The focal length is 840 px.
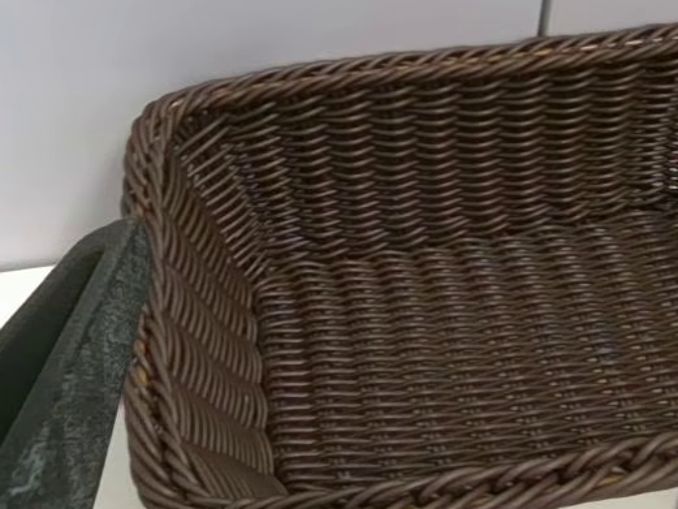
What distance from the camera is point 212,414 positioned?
31.0 centimetres

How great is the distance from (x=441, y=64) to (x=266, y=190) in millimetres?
97

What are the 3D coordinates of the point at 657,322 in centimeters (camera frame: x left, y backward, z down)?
(-14.7, -37.7, 3.1)

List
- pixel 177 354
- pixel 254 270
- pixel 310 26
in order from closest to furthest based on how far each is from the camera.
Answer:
pixel 177 354, pixel 310 26, pixel 254 270

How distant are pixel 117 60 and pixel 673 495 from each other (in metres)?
0.290

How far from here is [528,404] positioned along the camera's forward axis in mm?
359

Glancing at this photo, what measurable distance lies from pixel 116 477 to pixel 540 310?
203 mm

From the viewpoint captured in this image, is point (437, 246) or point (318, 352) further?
point (437, 246)

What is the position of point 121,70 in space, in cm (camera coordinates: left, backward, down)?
(8.8, -35.2, -7.5)

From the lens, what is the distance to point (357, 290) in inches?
15.73

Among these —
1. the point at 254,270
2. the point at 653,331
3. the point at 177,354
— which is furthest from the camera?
the point at 254,270

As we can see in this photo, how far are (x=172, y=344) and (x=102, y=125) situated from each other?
4.91 inches

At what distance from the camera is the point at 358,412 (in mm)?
360

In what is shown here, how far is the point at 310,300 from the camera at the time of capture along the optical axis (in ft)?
1.301

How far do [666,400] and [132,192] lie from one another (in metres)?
0.239

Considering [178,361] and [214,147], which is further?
[214,147]

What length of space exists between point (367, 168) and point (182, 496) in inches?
7.15

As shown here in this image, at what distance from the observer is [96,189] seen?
401 mm

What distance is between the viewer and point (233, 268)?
1.271ft

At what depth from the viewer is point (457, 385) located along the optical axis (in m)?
0.365

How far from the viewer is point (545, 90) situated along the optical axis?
1.198 ft

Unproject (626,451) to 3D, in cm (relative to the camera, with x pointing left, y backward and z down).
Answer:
(-8.9, -25.2, 6.1)
